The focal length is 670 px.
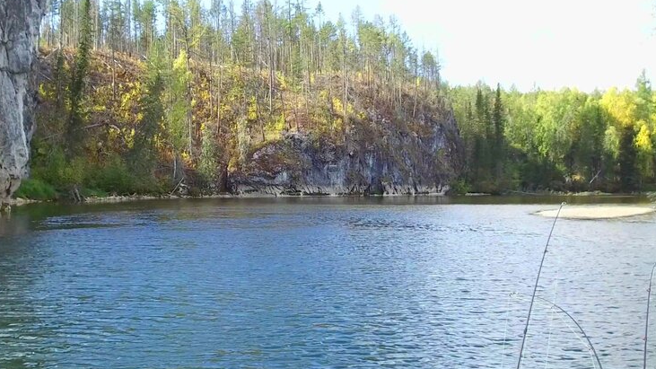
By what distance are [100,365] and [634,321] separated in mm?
15228

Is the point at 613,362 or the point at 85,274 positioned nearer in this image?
the point at 613,362

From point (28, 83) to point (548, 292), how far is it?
179 ft

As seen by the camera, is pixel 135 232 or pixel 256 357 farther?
pixel 135 232

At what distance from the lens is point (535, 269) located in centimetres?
3089

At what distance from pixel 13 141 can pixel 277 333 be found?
147 ft

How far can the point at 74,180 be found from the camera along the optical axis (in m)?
76.2

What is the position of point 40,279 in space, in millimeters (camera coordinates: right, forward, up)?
(-11014, 24706, -3663)

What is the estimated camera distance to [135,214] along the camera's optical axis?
58.1 meters

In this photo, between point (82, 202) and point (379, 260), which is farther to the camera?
point (82, 202)

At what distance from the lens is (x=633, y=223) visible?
5653cm

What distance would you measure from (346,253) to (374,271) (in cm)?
603

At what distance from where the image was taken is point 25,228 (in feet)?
141

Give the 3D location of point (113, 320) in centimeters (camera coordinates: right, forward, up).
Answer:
(-615, 1870, -391)

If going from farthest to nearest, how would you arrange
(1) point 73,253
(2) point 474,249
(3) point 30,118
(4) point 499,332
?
(3) point 30,118, (2) point 474,249, (1) point 73,253, (4) point 499,332

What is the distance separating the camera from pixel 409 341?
1777 cm

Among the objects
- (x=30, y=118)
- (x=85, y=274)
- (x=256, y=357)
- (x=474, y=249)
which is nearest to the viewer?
(x=256, y=357)

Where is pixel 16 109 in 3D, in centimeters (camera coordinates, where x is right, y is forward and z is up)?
(-2703, 5530, 645)

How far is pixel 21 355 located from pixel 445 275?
18.3 metres

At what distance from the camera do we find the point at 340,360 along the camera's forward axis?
15.8m

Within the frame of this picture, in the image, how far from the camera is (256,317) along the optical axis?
19.8 m

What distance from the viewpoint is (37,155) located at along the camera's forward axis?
75.7 metres

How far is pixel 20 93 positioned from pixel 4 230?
19.9 meters
